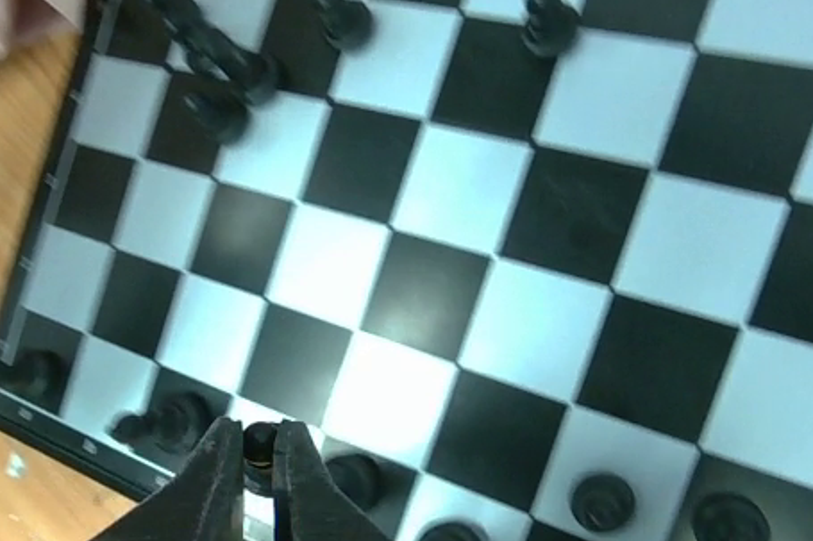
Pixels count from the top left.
distance from the board at pixel (633, 261) to the black pawn at pixel (603, 502) is roughly 0.06 m
The distance between the lens and the board at pixel (633, 261) is 0.20 m.
